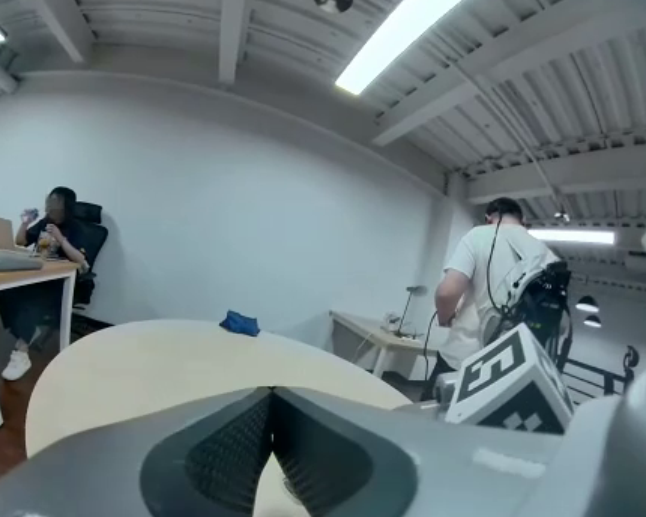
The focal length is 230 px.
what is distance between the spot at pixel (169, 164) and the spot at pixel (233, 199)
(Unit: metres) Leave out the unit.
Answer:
0.64
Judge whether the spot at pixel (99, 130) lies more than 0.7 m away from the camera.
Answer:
Yes
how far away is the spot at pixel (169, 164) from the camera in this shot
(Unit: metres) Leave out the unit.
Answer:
1.57
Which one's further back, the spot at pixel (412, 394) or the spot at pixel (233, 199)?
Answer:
spot at pixel (412, 394)
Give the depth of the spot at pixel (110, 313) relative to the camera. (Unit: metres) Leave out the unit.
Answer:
1.38
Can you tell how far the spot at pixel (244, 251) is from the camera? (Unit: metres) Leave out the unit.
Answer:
1.88
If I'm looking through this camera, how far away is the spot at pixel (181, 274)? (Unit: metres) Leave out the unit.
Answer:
1.66
